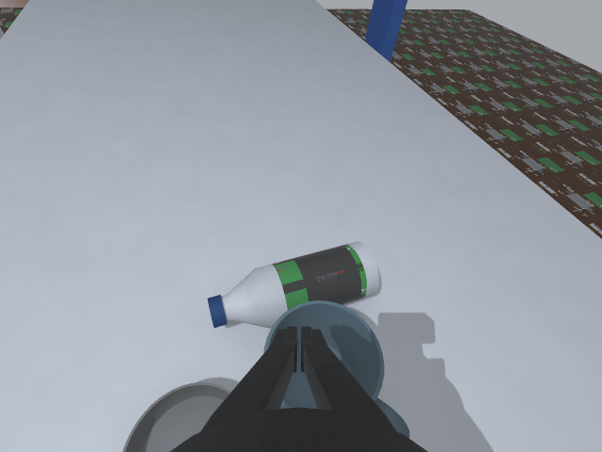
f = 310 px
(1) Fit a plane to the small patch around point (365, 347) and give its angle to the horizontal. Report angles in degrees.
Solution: 90
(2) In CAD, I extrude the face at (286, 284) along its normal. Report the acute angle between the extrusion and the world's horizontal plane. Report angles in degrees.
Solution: 73
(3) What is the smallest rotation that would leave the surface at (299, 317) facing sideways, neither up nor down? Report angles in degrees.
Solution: 0
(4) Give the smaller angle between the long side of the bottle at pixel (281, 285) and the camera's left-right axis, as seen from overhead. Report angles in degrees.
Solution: 21
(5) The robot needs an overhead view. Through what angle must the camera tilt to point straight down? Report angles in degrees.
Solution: 41
